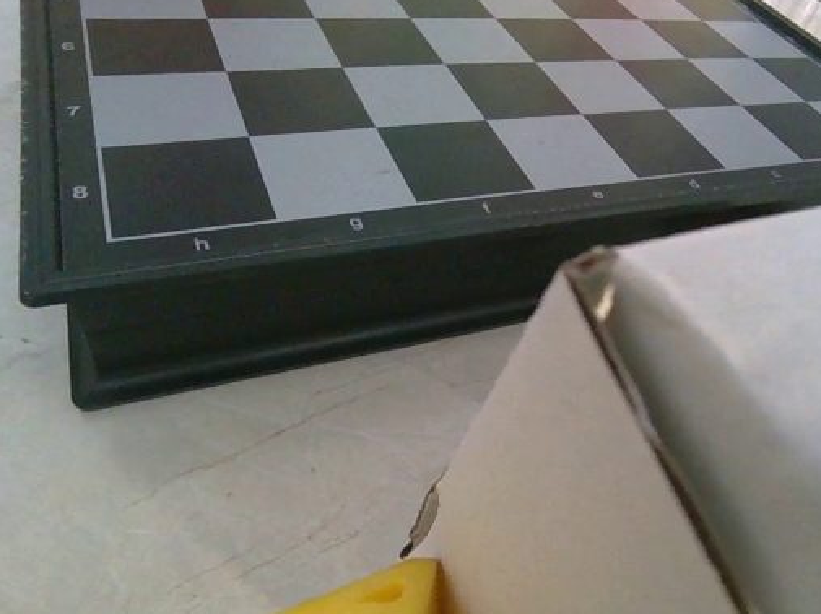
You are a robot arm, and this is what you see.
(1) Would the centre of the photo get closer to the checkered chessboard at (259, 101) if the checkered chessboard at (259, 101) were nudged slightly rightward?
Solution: yes
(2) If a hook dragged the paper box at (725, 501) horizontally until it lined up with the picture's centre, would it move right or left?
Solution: left
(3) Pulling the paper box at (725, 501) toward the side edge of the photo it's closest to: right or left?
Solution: right
